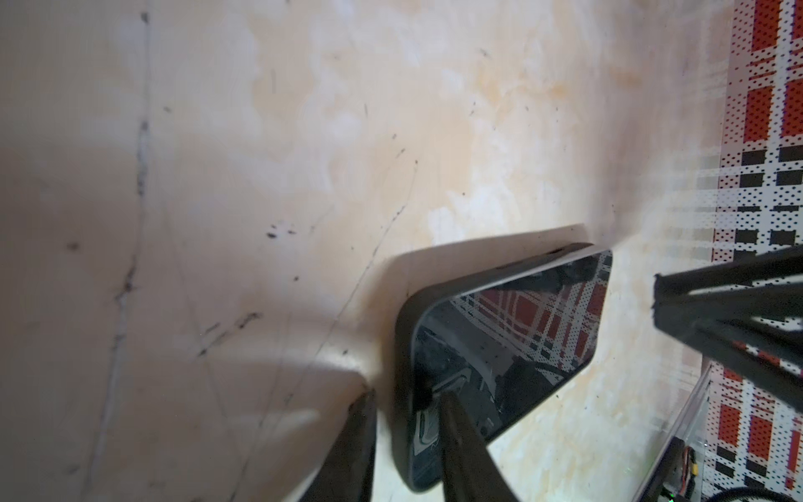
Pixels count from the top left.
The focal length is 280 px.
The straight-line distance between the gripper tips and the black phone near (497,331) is five centimetres.
